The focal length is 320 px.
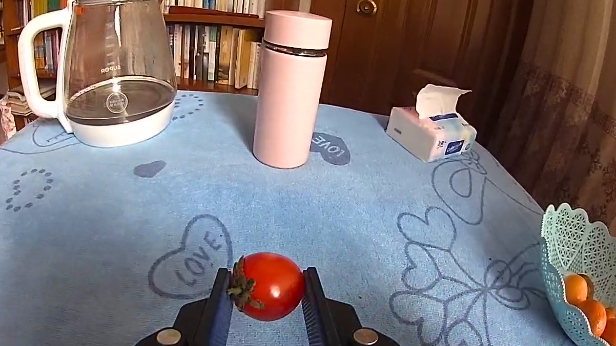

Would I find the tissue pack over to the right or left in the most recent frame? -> Right
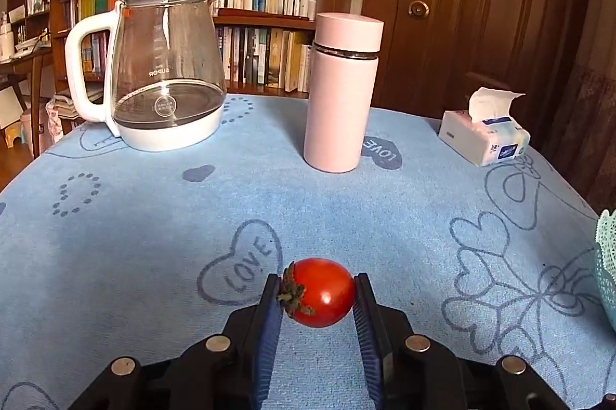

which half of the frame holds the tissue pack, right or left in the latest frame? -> Right
